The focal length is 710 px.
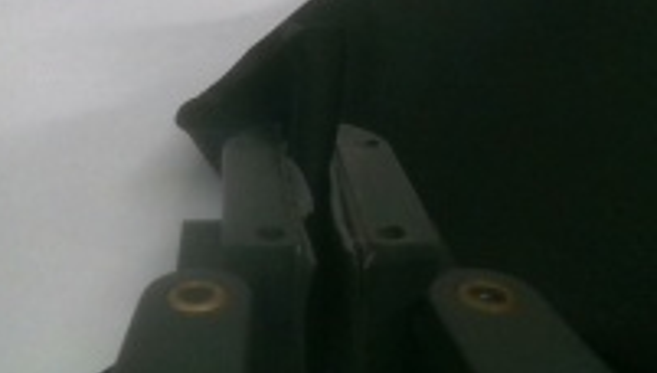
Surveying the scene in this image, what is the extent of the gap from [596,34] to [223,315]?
5.12 inches

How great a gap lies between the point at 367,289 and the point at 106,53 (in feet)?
0.256

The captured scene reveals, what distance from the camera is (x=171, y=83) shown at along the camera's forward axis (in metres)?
0.132

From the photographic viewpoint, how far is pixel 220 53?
5.39 inches

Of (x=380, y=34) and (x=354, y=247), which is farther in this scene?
(x=380, y=34)

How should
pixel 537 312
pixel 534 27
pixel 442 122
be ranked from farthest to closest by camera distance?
pixel 534 27 > pixel 442 122 > pixel 537 312

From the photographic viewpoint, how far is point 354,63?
133mm

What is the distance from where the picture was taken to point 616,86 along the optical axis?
0.162 meters

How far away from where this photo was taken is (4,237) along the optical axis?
0.370ft

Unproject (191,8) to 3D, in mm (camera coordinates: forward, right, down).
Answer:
(139, -28, -36)

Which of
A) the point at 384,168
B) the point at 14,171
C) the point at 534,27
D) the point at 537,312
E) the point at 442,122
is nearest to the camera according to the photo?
the point at 537,312

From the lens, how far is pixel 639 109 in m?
0.161

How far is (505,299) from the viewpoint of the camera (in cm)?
7.6

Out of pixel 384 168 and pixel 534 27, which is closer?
pixel 384 168

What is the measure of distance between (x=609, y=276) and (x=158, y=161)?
8.3 centimetres

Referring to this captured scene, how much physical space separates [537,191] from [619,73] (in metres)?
0.044

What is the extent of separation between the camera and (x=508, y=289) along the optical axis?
0.252 ft

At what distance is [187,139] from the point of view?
0.123m

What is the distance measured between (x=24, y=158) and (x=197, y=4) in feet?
0.153

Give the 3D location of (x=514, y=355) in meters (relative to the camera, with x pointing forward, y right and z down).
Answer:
(0.067, 0.016, 0.015)

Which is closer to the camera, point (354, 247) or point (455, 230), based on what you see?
point (354, 247)

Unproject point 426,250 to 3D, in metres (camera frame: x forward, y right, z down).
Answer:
(0.079, 0.010, 0.007)

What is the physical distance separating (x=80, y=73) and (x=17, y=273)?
39 millimetres
